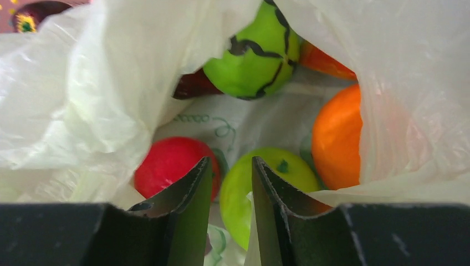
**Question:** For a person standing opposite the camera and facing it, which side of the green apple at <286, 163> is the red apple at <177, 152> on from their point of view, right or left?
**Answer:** Right

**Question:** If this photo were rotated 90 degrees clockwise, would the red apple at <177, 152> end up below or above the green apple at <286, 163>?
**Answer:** Above

